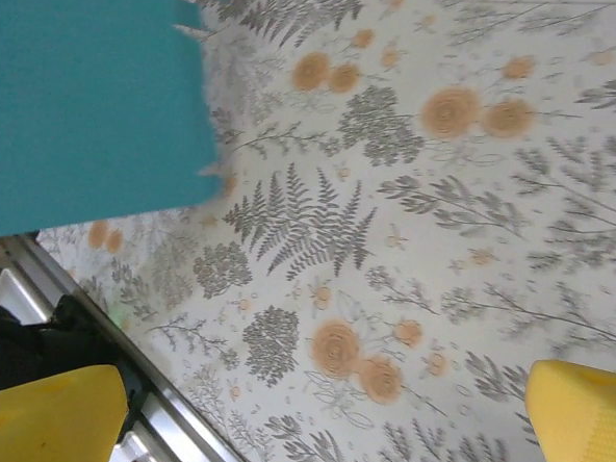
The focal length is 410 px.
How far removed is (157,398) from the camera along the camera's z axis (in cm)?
38.8

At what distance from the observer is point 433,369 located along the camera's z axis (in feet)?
0.856

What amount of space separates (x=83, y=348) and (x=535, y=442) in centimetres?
40.4

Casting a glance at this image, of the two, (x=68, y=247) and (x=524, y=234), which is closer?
(x=524, y=234)

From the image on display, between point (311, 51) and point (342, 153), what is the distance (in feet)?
0.395

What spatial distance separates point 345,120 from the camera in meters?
0.346

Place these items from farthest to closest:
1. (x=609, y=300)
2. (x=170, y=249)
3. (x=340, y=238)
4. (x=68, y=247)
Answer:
(x=68, y=247) → (x=170, y=249) → (x=340, y=238) → (x=609, y=300)

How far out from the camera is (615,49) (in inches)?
9.68

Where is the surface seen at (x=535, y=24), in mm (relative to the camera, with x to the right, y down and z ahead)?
(160, -145, 277)

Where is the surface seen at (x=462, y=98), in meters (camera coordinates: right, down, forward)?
(0.114, -0.098, 0.293)

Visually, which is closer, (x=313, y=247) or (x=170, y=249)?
(x=313, y=247)

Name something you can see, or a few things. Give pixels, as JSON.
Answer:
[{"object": "card", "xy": [88, 93]}]

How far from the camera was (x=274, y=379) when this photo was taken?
32.4cm

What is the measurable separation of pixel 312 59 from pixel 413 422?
0.319 m

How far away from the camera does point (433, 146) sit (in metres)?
0.297

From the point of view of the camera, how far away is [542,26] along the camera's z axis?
0.898 ft

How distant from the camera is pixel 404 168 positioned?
306mm

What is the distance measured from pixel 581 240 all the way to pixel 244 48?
1.228 feet
